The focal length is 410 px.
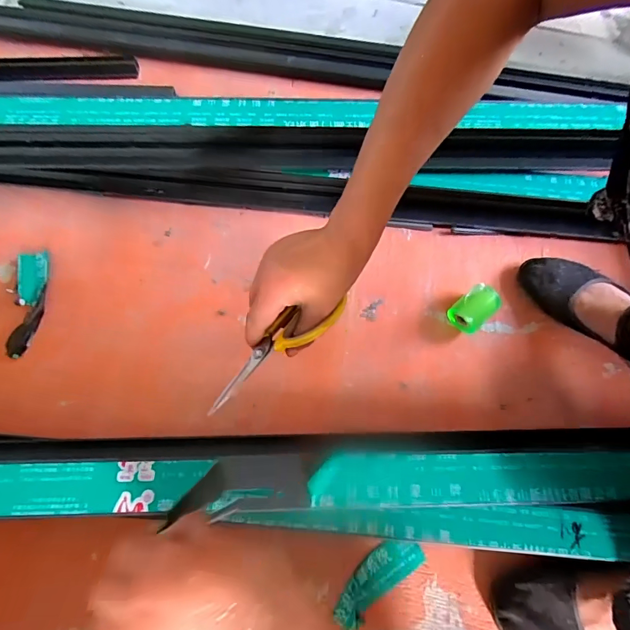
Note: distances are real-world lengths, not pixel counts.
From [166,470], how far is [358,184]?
0.985 feet

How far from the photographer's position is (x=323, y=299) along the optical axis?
0.353m

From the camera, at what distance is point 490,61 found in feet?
0.917

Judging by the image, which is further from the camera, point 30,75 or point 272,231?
point 30,75

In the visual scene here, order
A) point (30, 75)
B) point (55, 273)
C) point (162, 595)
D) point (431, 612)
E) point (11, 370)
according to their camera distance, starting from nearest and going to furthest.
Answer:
1. point (162, 595)
2. point (431, 612)
3. point (11, 370)
4. point (55, 273)
5. point (30, 75)

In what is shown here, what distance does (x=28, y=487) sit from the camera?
1.157ft

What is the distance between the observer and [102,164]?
0.571 meters

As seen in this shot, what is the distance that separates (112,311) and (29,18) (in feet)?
1.916

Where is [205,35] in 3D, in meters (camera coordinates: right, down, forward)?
(-0.193, -0.490, 0.713)

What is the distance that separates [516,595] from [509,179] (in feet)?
1.681

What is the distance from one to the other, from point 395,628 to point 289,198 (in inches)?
22.13

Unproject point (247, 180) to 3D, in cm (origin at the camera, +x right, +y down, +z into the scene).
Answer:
(-9.8, -19.5, 59.1)

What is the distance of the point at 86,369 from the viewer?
0.510 metres

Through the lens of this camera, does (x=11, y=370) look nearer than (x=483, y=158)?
Yes

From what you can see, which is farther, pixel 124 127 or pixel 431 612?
pixel 124 127

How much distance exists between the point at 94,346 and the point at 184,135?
0.974ft

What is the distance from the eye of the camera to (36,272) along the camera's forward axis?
1.822ft

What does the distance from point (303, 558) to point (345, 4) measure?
37.04 inches

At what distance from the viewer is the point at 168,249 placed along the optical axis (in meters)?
0.591

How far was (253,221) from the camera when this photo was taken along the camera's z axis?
23.74 inches

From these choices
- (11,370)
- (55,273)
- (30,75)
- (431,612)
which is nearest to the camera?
(431,612)

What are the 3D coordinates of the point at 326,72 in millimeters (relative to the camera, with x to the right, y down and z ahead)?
(20, -415, 695)

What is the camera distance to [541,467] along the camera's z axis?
0.372m
